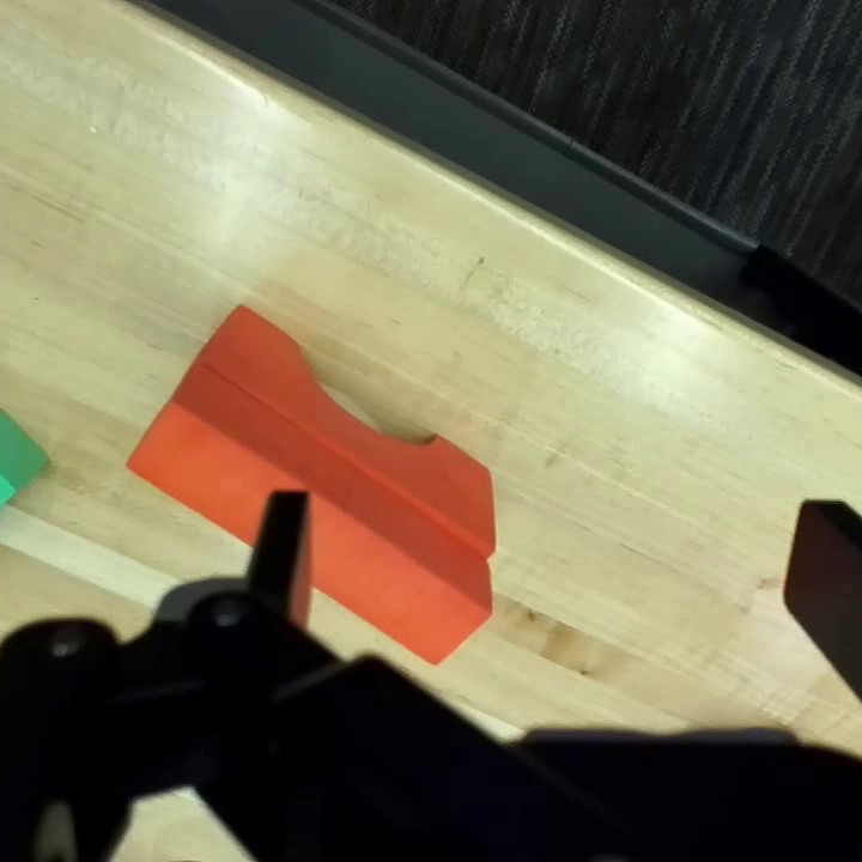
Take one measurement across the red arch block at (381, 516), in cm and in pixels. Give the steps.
Real size: about 14.8 cm
Endpoints: (181, 383), (490, 589)
Size in pixels = sqrt((490 - 181)^2 + (589 - 383)^2) = 371 px
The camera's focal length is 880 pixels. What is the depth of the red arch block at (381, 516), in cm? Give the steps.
Distance from the camera = focal length * real size / size in pixels = 880 * 14.8 / 371 = 35.1 cm
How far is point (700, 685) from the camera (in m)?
0.50
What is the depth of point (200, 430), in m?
0.32
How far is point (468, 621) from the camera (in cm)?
34.9
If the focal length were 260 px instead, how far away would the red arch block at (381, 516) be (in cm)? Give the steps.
Distance from the camera = focal length * real size / size in pixels = 260 * 14.8 / 371 = 10.4 cm
